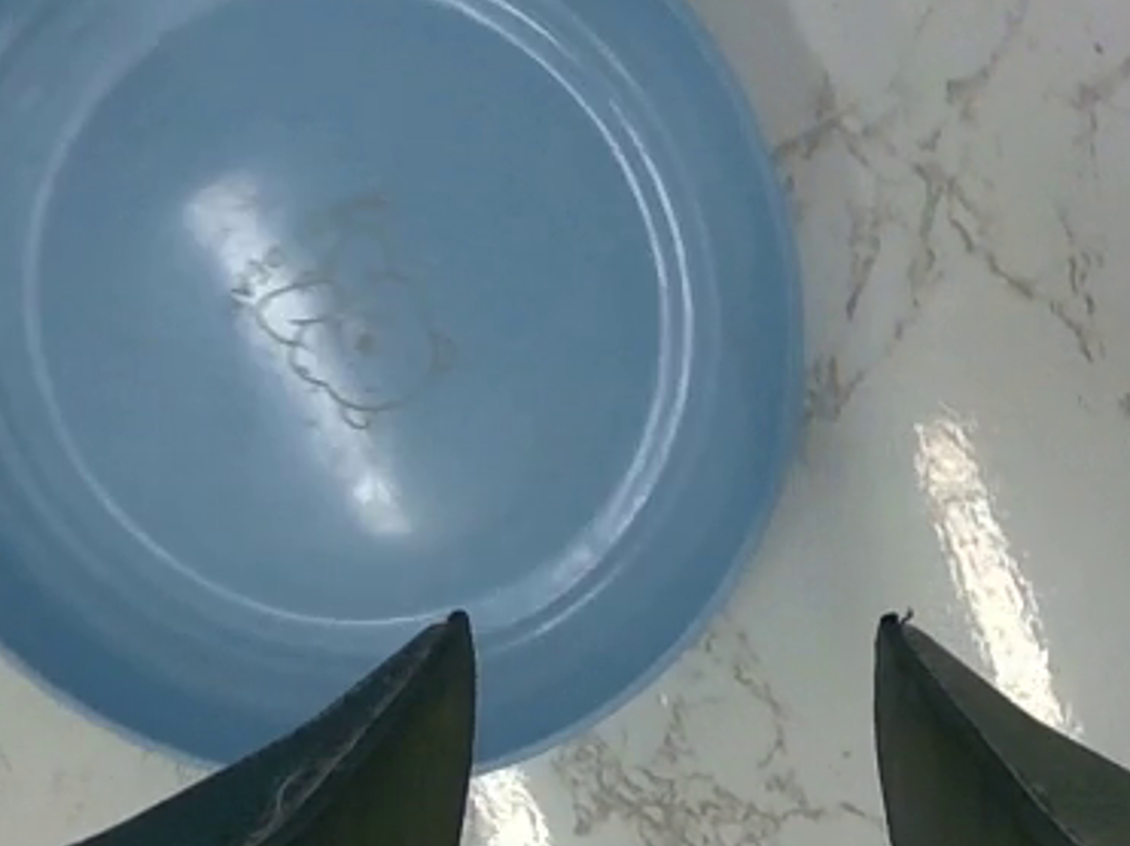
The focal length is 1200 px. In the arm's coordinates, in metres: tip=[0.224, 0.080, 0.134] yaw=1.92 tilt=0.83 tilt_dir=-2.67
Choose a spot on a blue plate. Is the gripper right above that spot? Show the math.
Blue plate: at (312, 257)
Going straight down, the gripper lands at: (745, 564)
Gap right in the picture ≈ -0.102 m
Gap up in the picture ≈ 0.069 m
Picture right, in the arm's axes = (cos(yaw), sin(yaw)) = (cos(1.92), sin(1.92)) = (-0.342, 0.940)
Picture up, in the arm's axes = (-sin(yaw), cos(yaw)) = (-0.940, -0.342)
Move = gap right × picture right + gap up × picture up = -0.102 × (-0.342, 0.940) + 0.069 × (-0.940, -0.342) = (-0.030, -0.119) m
Goal = tip + move = (0.224, 0.080) + (-0.030, -0.119) = (0.194, -0.039) m
Length of the move = √((-0.030)² + (-0.119)²) = 0.123 m
Lined up (within 0.02 m)? 0.123 ≥ 0.02, so no
